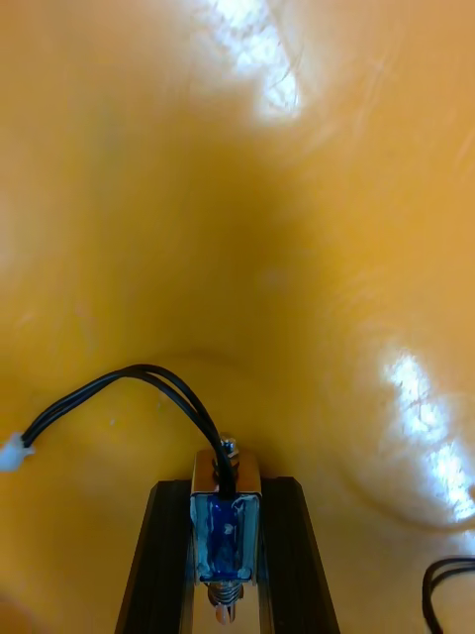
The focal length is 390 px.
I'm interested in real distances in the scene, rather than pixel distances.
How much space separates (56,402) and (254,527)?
54mm

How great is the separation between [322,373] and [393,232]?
35mm

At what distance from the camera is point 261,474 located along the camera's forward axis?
100 mm

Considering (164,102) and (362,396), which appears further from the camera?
(362,396)

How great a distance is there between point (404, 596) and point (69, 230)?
141 mm

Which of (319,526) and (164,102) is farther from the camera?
(319,526)

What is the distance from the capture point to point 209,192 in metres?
0.07

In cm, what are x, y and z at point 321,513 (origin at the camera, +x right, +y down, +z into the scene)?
(2.5, 5.6, 10.5)

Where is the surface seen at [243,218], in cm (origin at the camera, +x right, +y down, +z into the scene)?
(0.3, -1.8, 7.7)

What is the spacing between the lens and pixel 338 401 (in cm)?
9.3

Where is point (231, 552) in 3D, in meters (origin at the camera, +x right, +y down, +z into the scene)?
(0.001, 0.055, 0.087)

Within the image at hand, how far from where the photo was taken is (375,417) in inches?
3.71

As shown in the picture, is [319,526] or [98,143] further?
[319,526]

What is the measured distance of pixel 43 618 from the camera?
11.8 cm

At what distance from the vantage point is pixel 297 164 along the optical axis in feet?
0.24

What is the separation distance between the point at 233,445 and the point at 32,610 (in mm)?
87

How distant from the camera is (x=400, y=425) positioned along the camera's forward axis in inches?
3.75

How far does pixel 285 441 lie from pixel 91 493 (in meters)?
0.05

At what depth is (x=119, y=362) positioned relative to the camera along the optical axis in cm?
8.8

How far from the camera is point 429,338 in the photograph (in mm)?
87

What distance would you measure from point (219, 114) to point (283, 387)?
59 mm
